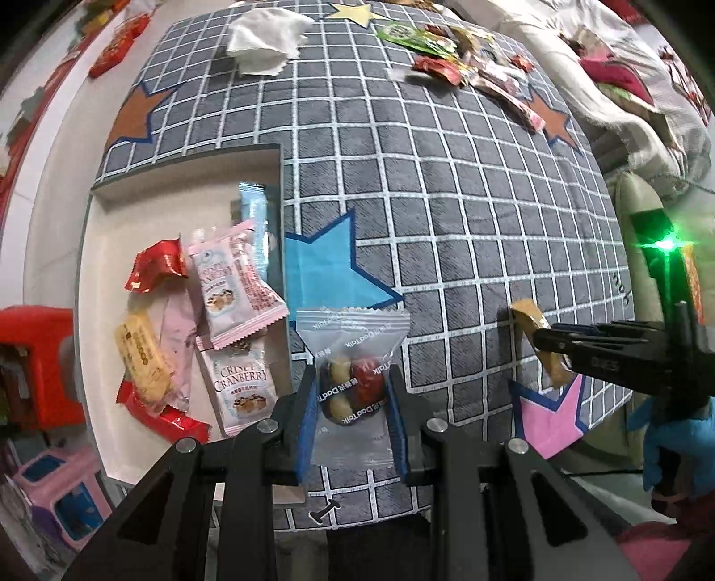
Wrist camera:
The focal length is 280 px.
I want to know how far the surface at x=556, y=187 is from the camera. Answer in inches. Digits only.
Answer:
10.9
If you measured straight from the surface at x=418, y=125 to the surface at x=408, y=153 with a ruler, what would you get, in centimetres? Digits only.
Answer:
4.8
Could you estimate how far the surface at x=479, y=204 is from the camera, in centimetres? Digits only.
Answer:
25.2
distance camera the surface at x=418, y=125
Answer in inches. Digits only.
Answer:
9.9
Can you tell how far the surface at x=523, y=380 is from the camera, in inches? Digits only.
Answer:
9.6
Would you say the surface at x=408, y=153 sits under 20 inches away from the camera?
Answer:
Yes
